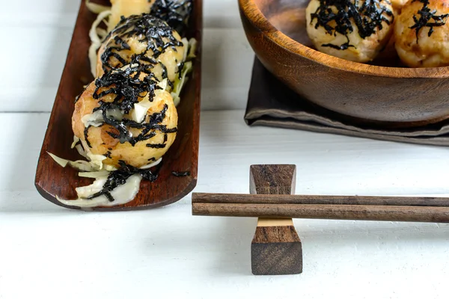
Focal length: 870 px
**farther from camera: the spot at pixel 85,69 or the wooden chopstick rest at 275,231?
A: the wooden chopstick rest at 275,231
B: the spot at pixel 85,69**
B

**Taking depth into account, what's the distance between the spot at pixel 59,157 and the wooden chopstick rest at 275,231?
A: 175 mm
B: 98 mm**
B

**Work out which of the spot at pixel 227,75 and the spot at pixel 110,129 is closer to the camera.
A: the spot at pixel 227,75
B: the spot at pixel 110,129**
B

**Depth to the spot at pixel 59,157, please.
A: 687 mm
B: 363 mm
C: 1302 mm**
B

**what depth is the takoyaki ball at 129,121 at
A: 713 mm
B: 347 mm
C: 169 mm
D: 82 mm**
B

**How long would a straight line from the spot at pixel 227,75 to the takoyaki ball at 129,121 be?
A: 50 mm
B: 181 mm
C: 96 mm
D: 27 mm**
C

